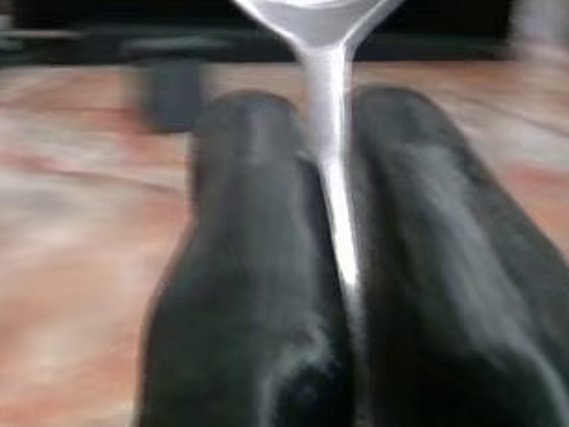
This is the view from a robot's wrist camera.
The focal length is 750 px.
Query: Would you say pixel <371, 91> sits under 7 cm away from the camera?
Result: No
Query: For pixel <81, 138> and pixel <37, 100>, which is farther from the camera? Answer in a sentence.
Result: It would be pixel <37, 100>.
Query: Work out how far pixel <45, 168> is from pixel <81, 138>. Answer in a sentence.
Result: The distance is about 7.1 cm.
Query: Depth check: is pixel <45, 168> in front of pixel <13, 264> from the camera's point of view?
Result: No
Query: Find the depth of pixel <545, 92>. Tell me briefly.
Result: 85.3 cm from the camera.
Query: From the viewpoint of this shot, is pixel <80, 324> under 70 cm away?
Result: Yes
